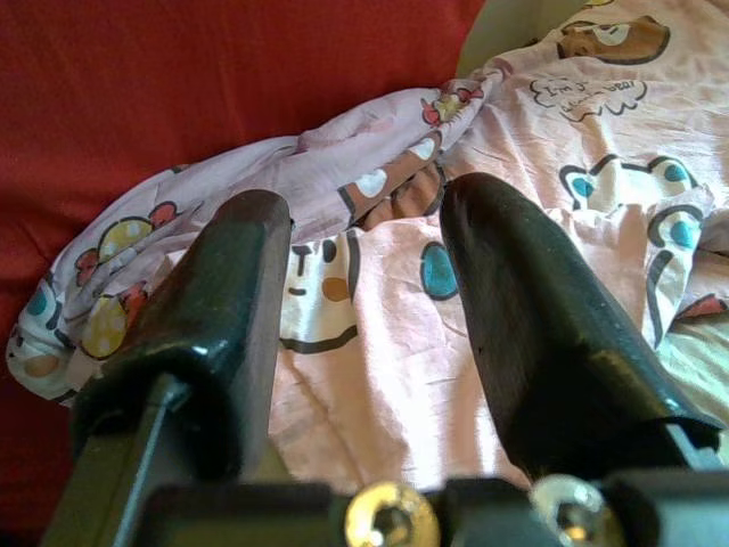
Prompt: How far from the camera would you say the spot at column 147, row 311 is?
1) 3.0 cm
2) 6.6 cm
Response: 2

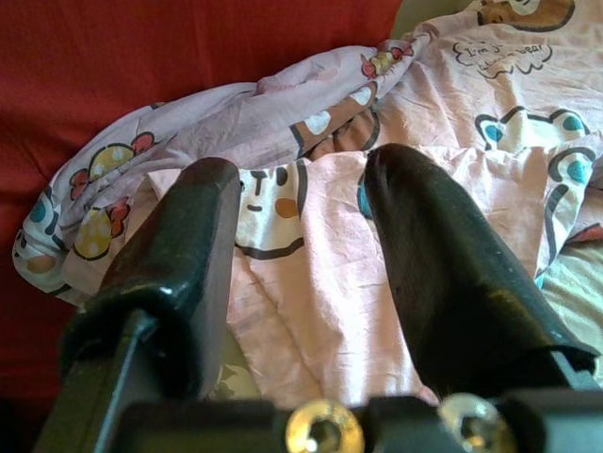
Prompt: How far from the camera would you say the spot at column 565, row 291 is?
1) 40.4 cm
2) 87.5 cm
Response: 1

